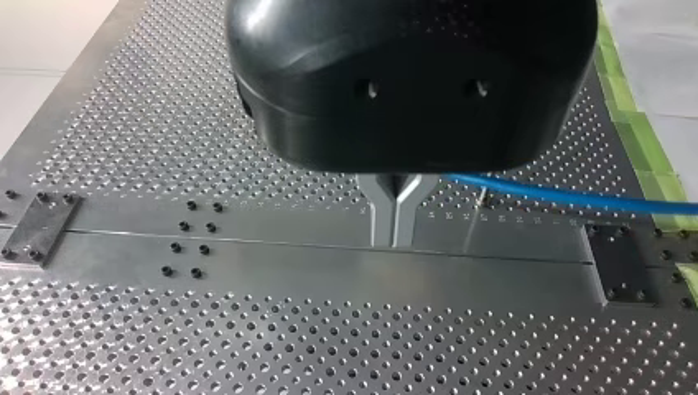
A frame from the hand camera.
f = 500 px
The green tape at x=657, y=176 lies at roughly 0.622 meters from the camera.
